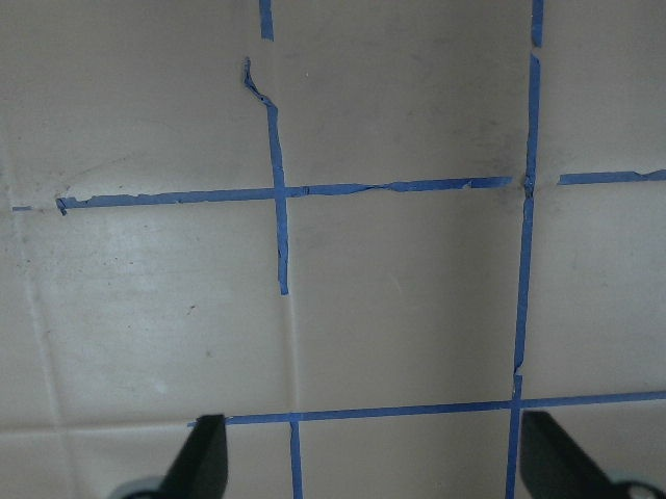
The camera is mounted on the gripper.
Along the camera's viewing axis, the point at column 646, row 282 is 489 mm out.
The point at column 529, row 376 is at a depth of 510 mm.
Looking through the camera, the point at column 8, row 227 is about 453 mm away.
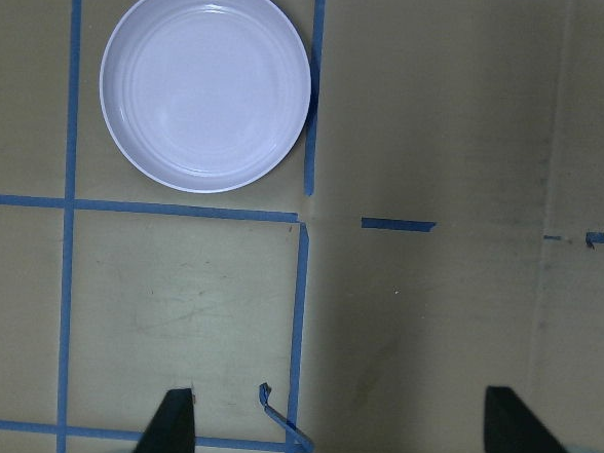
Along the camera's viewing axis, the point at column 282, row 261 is 485 mm out.
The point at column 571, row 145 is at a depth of 465 mm.
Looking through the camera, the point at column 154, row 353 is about 498 mm away.
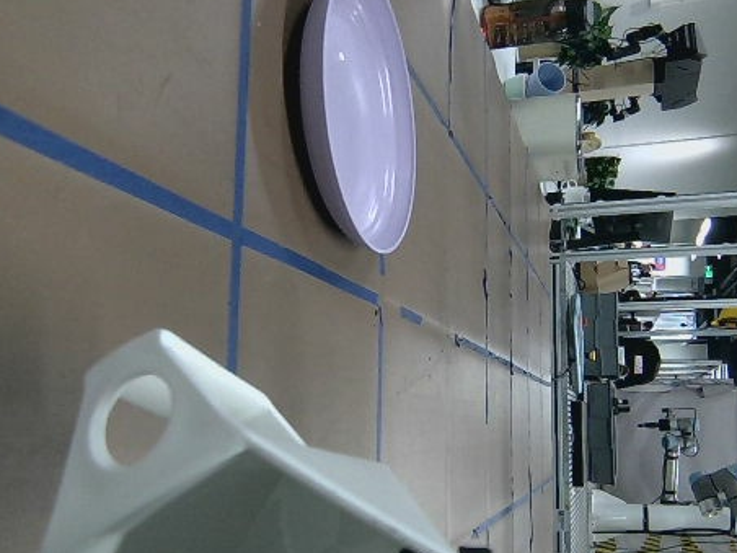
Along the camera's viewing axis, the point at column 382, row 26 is 595 mm out.
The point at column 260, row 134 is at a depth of 429 mm.
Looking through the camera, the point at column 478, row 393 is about 1011 mm away.
